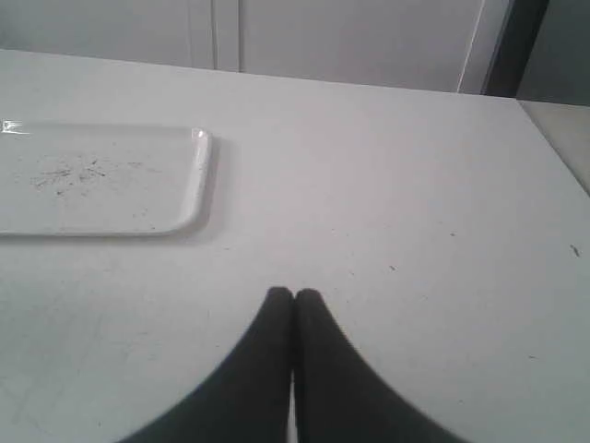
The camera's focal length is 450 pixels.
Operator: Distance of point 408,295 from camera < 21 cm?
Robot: No.
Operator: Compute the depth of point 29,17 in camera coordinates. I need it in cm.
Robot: 117.5 cm.
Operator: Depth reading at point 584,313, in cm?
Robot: 34.1 cm.
